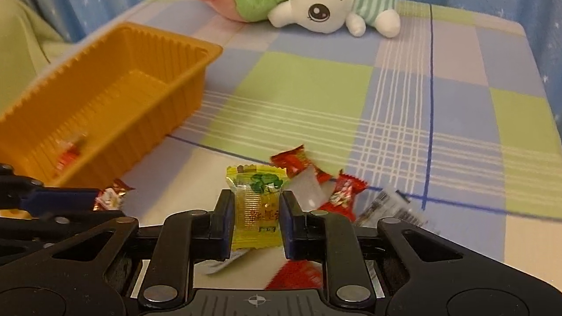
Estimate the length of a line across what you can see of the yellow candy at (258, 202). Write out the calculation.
True span ≈ 3.9 cm
Opposite edges: (255, 164), (262, 248)
Span in pixels = √((262 − 255)² + (248 − 164)²) = 84 px
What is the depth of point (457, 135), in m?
0.272
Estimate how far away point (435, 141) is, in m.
0.273
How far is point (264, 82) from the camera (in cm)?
38.5
